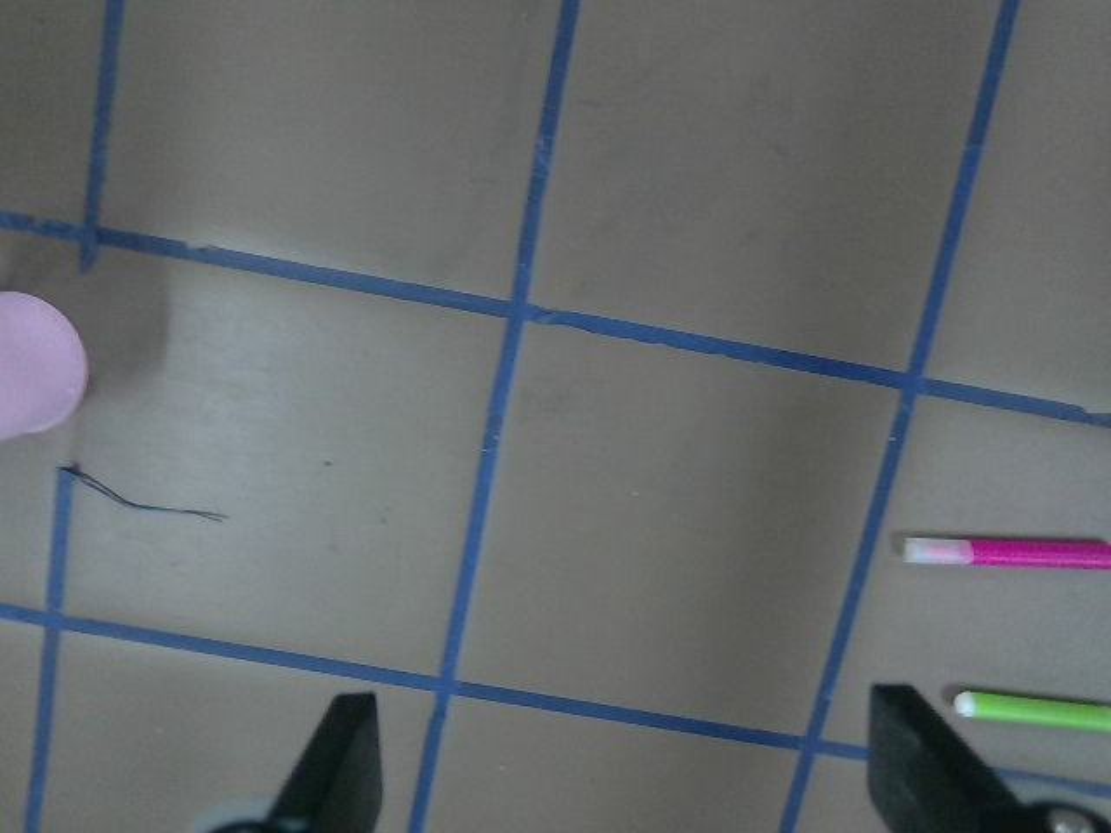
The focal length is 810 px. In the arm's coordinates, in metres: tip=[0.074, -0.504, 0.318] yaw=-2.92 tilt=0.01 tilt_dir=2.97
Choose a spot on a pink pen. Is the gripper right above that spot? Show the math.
Pink pen: pixel (924, 550)
Going straight down, the gripper lands at: (573, 449)
Error right in the image ~ 0.212 m
Error up in the image ~ -0.067 m
Image right, in the arm's axes = (cos(yaw), sin(yaw)) = (cos(-2.92), sin(-2.92)) = (-0.976, -0.220)
Image up, in the arm's axes = (-sin(yaw), cos(yaw)) = (0.220, -0.976)
Move = error right * image right + error up * image up = 0.212 * (-0.976, -0.220) + (-0.067) * (0.220, -0.976) = (-0.222, 0.019) m
New position = tip + move = (0.074, -0.504) + (-0.222, 0.019) = (-0.148, -0.485) m
Length of the move = sqrt((-0.222)**2 + 0.019**2) = 0.223 m
Lined up (within 0.02 m)? 0.223 >= 0.02, so no
